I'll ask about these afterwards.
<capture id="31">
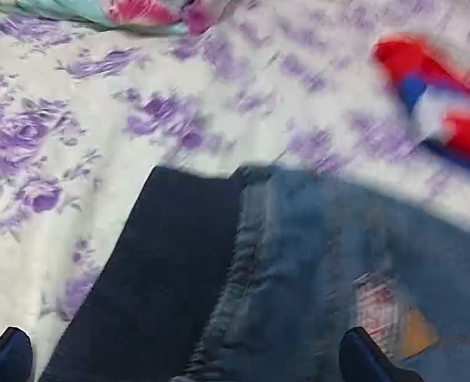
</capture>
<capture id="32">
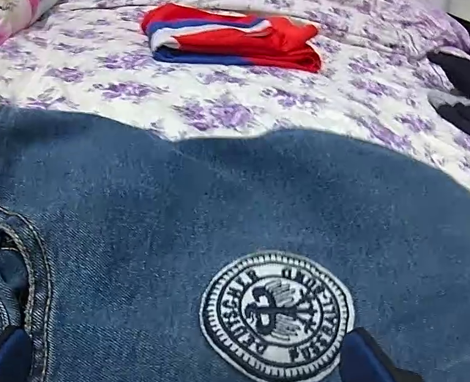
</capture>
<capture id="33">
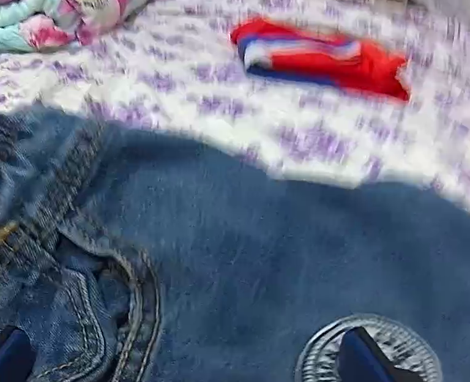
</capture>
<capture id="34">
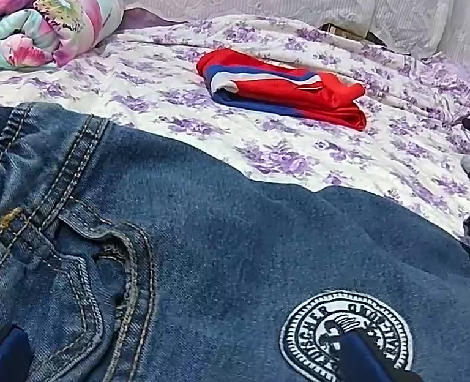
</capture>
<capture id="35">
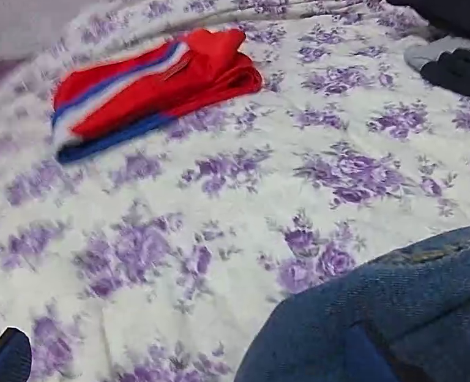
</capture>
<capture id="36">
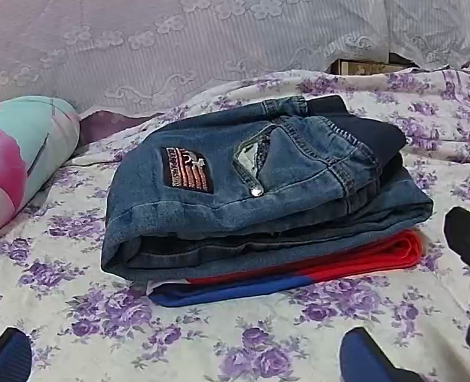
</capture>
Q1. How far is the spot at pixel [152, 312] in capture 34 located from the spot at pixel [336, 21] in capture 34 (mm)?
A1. About 873 millimeters

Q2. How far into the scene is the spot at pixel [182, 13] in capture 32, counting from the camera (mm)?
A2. About 500 millimeters

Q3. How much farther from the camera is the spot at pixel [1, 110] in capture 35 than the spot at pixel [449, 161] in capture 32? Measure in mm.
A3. 197 millimeters

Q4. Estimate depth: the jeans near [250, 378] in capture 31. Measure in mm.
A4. About 113 millimeters

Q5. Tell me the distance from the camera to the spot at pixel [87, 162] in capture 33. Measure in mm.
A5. About 128 millimeters

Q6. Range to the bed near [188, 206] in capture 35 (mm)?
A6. About 237 millimeters

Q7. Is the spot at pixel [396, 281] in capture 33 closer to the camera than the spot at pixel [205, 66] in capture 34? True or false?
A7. True

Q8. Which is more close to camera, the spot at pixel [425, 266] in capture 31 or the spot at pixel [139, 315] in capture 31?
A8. The spot at pixel [139, 315] in capture 31

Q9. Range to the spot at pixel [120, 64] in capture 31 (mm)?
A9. About 220 millimeters

